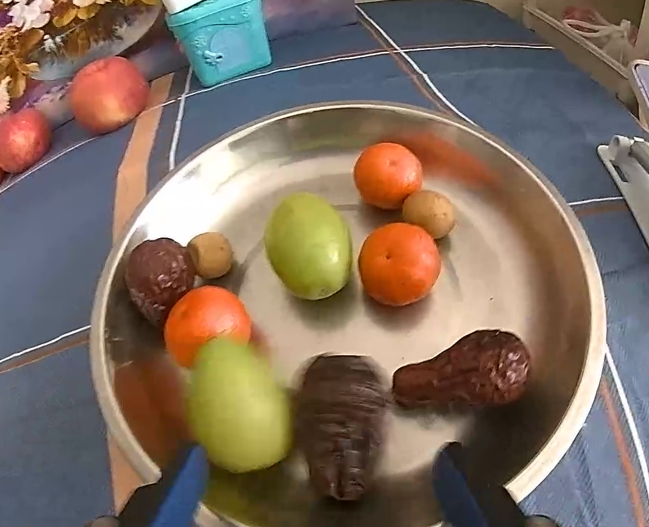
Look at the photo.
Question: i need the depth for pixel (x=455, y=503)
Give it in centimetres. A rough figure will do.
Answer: 8 centimetres.

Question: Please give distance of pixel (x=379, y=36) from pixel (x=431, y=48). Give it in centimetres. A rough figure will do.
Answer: 6 centimetres.

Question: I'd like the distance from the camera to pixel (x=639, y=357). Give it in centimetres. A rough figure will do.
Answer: 15 centimetres.

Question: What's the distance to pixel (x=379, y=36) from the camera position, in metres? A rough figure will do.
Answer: 0.36 metres.

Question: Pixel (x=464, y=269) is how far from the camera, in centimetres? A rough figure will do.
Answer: 19 centimetres.

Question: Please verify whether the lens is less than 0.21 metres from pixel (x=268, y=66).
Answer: No.

